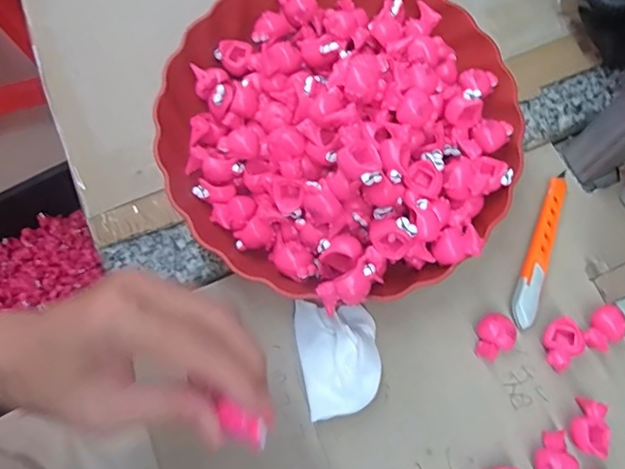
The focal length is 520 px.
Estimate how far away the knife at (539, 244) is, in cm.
38.3
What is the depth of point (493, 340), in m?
0.346
